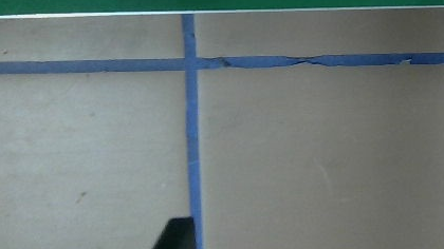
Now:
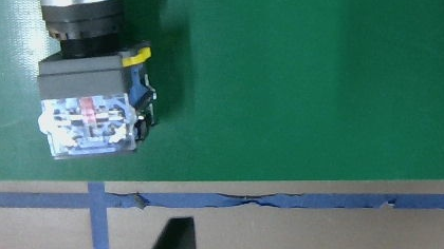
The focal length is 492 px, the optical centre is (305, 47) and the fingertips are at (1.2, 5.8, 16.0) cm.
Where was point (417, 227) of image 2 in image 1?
[427, 78]
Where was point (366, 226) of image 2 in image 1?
[390, 79]
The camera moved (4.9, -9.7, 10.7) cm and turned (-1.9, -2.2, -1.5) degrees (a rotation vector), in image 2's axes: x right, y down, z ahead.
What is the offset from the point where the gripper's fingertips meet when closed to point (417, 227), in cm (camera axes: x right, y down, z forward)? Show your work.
Same point in image 1: (427, 78)
Lens distortion: small
Without the rotation = (427, 78) rotated by (1.9, 2.2, 1.5) degrees = (446, 65)
Parallax in y = 65 − 227 = -162 px
Pixels from centre = 65 − 47 = 18 px
Depth = (focal length × move down − pixels from centre × move ahead) ÷ parallax = (492 × (-9.7) − 18 × 10.7) ÷ (-162) = (-4772.4 − 192.6) ÷ (-162) = -4965 ÷ (-162) = 30.6 cm
Right of the camera = (x − centre x) × depth ÷ focal length = (417 − 305) × 30.6 ÷ 492 = 7.0 cm
Down from the camera = (y − centre y) × depth ÷ focal length = (227 − 47) × 30.6 ÷ 492 = 11.2 cm
Offset = (right, down, depth) − fingertips = (7.0, 11.2, 30.6) − (1.2, 5.8, 16.0) = (5.8, 5.4, 14.6) cm
Between the fingers? no
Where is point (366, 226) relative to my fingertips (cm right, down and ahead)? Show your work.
Same point in image 1: (390, 79)
Lens distortion: small
Without the rotation = (390, 79) rotated by (1.9, 2.2, 1.5) degrees = (409, 65)
Parallax in y = 65 − 226 = -161 px
Pixels from centre = 65 − 47 = 18 px
Depth = (focal length × move down − pixels from centre × move ahead) ÷ parallax = (492 × (-9.7) − 18 × 10.7) ÷ (-161) = (-4772.4 − 192.6) ÷ (-161) = -4965 ÷ (-161) = 30.8 cm
Right of the camera = (x − centre x) × depth ÷ focal length = (366 − 305) × 30.8 ÷ 492 = 3.8 cm
Down from the camera = (y − centre y) × depth ÷ focal length = (226 − 47) × 30.8 ÷ 492 = 11.2 cm
Offset = (right, down, depth) − fingertips = (3.8, 11.2, 30.8) − (1.2, 5.8, 16.0) = (2.6, 5.4, 14.8) cm
Between the fingers? no
